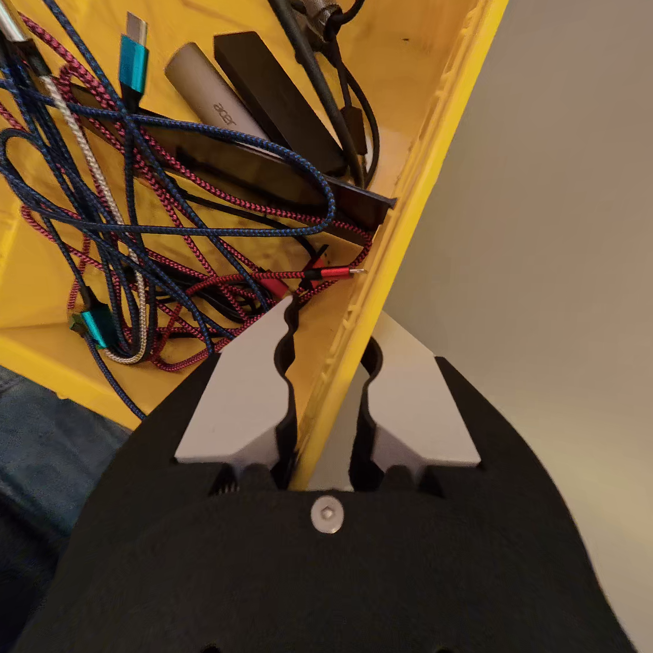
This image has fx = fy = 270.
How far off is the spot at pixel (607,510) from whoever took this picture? 6.6 in
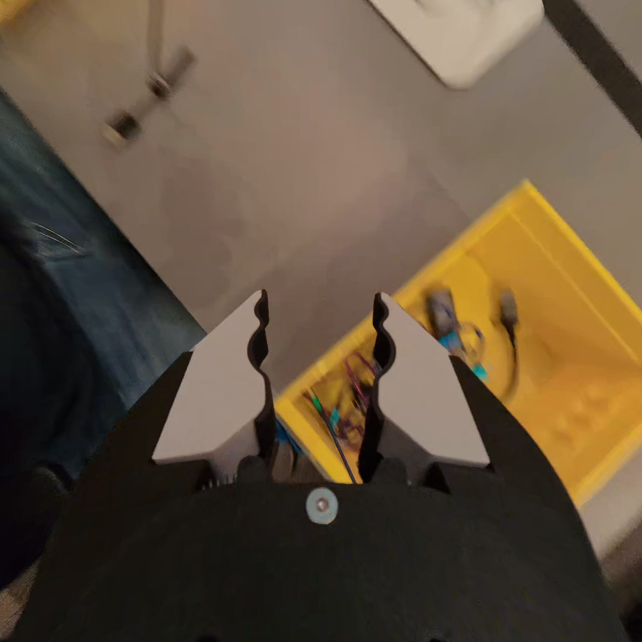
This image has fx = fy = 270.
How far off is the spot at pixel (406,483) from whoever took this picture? 2.2 in
